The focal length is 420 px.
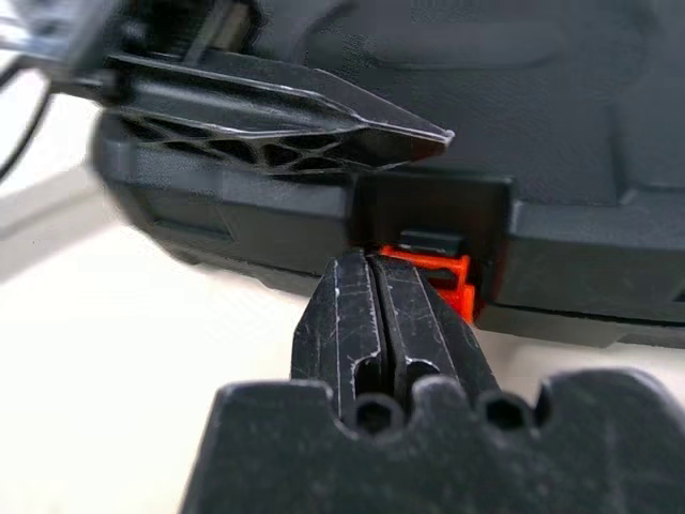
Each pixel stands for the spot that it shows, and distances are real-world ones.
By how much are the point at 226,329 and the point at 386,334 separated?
108 mm

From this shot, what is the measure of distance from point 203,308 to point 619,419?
151mm

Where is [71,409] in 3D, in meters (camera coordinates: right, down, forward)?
(-0.098, 0.057, 0.153)

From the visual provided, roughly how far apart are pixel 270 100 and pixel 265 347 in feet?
0.309

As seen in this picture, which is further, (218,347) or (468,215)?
(218,347)

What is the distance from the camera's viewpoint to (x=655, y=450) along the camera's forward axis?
4.1 cm

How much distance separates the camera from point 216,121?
94 millimetres

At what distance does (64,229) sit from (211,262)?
92 millimetres

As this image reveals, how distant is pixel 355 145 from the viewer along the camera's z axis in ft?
0.314

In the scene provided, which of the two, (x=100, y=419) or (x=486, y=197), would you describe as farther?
(x=100, y=419)

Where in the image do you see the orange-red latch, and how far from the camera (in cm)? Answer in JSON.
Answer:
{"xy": [438, 274], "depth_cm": 12.0}

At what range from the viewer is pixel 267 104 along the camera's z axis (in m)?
0.094

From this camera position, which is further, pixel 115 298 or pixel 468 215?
pixel 115 298

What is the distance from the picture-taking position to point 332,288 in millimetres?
79

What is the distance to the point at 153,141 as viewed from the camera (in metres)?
0.119

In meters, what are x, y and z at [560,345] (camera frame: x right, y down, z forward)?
(0.076, 0.031, 0.142)

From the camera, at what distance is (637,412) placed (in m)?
0.045

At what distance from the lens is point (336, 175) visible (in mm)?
110
